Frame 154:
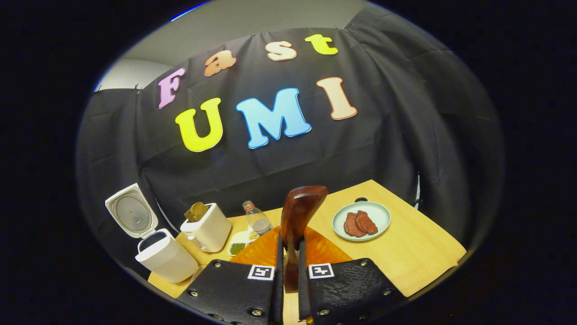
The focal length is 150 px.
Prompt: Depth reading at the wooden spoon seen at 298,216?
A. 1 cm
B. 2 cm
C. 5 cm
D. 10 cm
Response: D.

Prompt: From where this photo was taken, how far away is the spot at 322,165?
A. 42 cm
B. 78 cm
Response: B.

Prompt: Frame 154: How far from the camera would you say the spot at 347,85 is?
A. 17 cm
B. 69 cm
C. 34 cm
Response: B.

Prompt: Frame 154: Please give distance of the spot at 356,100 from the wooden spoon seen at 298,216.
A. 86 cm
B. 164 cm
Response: A.

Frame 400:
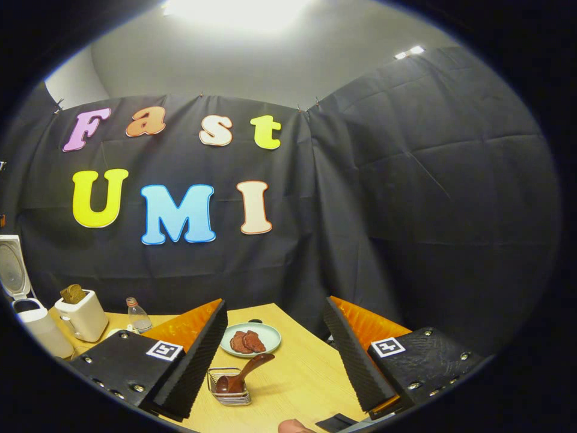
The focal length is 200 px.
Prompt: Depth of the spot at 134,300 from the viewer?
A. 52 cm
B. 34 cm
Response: B.

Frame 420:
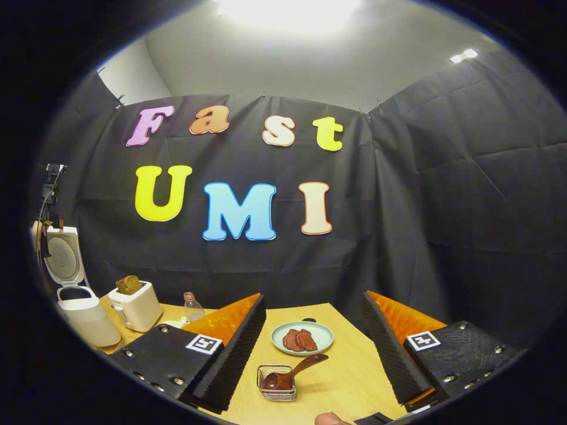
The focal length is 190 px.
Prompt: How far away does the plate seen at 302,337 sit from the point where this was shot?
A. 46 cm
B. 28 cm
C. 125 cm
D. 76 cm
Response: A.

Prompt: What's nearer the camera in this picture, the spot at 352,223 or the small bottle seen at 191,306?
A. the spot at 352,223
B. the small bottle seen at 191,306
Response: B.

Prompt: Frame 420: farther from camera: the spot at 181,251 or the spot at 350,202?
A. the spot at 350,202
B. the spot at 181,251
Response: A.

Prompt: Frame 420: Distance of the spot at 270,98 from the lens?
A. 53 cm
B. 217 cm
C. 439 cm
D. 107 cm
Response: D.

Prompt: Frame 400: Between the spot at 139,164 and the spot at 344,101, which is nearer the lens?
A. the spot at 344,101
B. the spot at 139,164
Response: B.

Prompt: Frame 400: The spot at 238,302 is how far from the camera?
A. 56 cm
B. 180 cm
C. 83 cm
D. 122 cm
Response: C.

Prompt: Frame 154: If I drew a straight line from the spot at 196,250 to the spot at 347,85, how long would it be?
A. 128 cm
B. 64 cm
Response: A.

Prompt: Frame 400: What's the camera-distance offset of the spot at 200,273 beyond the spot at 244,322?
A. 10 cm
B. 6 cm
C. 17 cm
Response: C.

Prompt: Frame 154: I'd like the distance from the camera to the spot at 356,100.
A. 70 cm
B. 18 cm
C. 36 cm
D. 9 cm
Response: A.

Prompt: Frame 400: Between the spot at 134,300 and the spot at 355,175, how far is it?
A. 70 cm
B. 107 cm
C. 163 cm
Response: B.

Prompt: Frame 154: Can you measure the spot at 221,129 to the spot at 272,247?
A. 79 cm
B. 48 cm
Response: A.

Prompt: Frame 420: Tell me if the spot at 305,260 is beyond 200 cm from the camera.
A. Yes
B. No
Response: B.

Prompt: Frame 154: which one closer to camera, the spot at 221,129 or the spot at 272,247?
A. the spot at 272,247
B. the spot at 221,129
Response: A.

